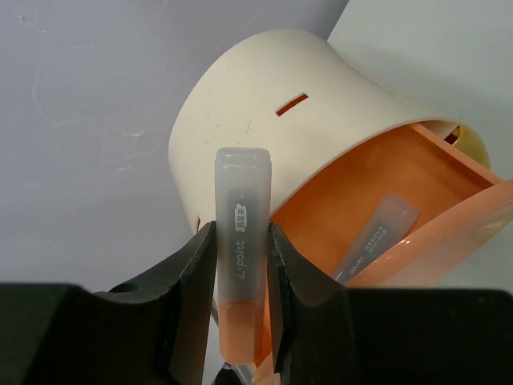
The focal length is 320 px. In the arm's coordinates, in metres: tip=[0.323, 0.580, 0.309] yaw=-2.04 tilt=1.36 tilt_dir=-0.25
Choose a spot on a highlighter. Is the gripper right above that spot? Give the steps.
Highlighter: at (243, 168)
Spot straight below the gripper: (341, 257)
Offset right in the image ≈ 0.022 m, ignoring height (the point only appears left of the landing spot because of the viewpoint)
Offset up in the image ≈ 0.018 m
Image right, in the arm's axes = (cos(yaw), sin(yaw)) = (cos(-2.04), sin(-2.04)) = (-0.452, -0.892)
Image up, in the arm's axes = (-sin(yaw), cos(yaw)) = (0.892, -0.452)
Move = offset right * image right + offset up * image up = 0.022 * (-0.452, -0.892) + 0.018 * (0.892, -0.452) = (0.006, -0.028) m
Target = tip + move = (0.323, 0.580) + (0.006, -0.028) = (0.329, 0.552) m
Length of the move = sqrt(0.006^2 + (-0.028)^2) = 0.029 m
Lined up (within 0.02 m)? 0.029 >= 0.02, so no
